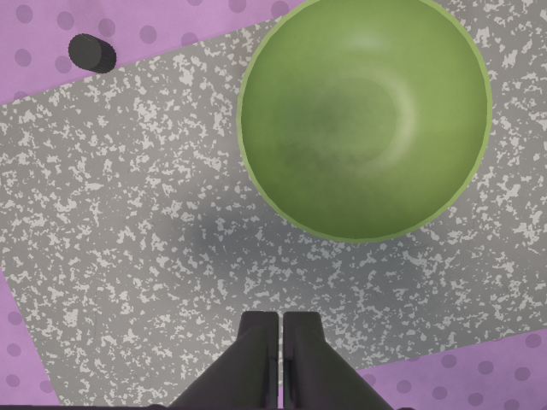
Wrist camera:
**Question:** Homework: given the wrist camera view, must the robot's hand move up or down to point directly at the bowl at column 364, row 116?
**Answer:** Up

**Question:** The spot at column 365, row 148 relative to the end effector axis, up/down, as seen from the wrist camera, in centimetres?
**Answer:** Up by 4.2 cm

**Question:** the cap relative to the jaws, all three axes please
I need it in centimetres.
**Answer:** Left by 12.3 cm, up by 10.3 cm, forward by 16.4 cm

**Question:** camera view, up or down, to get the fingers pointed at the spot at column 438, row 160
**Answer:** Up

